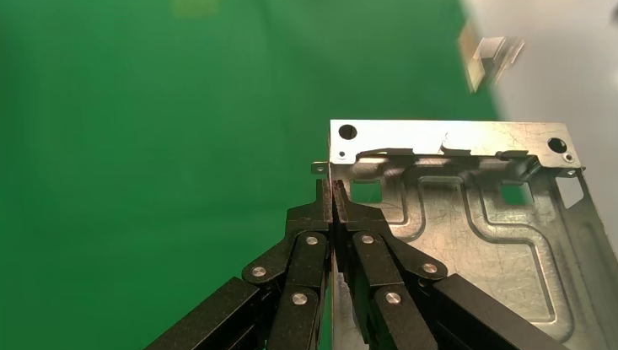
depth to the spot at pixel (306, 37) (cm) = 40
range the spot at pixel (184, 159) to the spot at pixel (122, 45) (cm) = 14
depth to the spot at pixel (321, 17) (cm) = 41
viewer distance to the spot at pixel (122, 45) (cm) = 37
